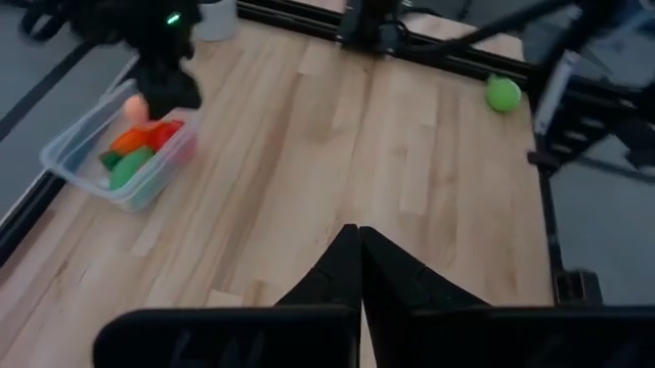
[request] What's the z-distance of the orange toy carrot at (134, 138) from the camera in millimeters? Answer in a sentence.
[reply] The range from the camera to the orange toy carrot at (134, 138) is 470 mm.
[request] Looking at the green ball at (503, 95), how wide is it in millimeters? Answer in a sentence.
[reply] The true width of the green ball at (503, 95) is 67 mm.
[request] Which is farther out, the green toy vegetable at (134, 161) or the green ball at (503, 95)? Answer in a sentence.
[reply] Of the green toy vegetable at (134, 161) and the green ball at (503, 95), the one with the larger depth is the green ball.
